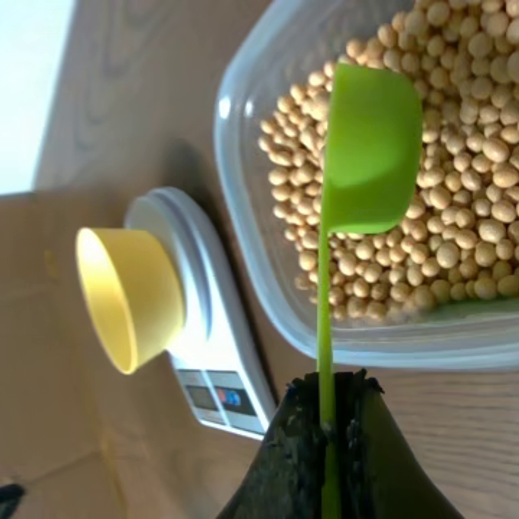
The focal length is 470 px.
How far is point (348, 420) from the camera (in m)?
0.079
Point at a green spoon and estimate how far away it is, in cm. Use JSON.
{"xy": [374, 116], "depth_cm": 11.9}
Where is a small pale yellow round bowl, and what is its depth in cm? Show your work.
Pixel: (130, 286)
Endpoints: (111, 229), (154, 356)
Size in pixels = sqrt((154 - 111)**2 + (356 - 229)**2) = 134 px
Physical size ~ 10.0 cm
Depth = focal length * physical size / size in pixels = 470 * 10.0 / 134 = 35.1 cm
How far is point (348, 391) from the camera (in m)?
0.085
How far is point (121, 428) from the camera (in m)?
0.864
